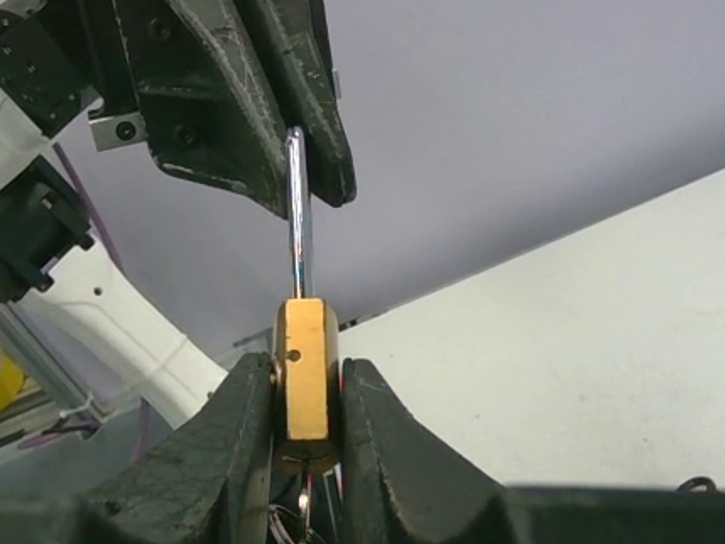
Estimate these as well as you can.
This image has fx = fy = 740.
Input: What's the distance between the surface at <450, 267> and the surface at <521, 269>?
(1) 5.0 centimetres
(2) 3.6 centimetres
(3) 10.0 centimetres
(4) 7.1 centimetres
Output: 3
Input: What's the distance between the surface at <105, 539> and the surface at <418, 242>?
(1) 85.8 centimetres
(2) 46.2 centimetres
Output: 1
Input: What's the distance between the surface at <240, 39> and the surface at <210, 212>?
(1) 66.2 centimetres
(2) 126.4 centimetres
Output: 1
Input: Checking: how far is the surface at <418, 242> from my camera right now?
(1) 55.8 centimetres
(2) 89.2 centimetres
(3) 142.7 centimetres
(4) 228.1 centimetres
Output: 2
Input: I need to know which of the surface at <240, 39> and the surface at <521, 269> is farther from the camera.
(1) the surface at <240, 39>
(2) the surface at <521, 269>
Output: 2
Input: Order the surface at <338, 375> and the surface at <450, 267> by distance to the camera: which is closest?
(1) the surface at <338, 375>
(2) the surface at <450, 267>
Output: 1
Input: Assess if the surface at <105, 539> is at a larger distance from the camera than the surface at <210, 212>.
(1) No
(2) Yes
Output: 1
